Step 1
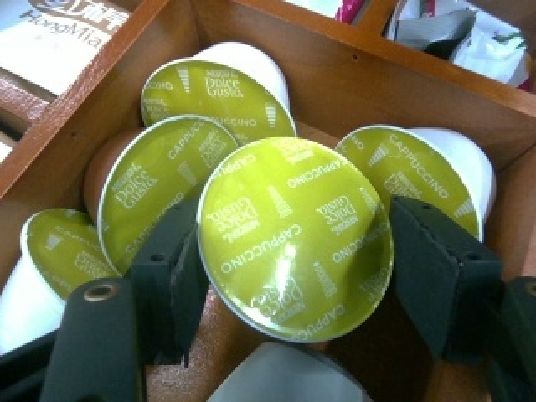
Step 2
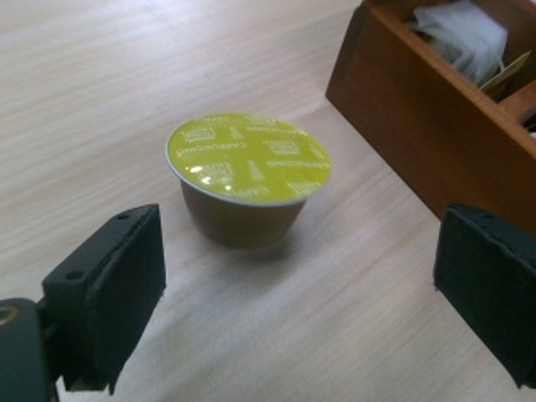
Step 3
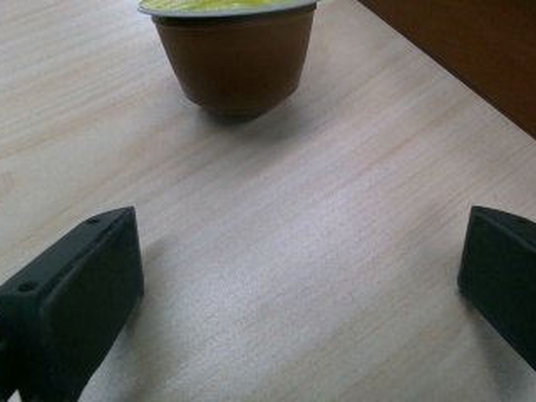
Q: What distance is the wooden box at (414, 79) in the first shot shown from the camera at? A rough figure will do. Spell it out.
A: Four inches.
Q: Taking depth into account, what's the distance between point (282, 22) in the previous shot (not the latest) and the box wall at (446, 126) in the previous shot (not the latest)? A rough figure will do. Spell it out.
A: Five inches.
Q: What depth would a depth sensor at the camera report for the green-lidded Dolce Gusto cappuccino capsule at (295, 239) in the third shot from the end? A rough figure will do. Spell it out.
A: Three inches.
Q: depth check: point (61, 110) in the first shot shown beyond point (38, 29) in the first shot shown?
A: No.
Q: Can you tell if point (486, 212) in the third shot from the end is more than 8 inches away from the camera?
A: No.
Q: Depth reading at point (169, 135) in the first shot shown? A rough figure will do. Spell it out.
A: Four inches.
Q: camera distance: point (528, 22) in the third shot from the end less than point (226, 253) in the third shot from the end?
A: No.
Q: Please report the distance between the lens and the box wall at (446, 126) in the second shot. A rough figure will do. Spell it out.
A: Five inches.
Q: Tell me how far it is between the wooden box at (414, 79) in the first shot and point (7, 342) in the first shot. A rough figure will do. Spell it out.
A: Five inches.
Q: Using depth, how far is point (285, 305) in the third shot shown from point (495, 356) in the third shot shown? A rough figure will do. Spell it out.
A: Two inches.
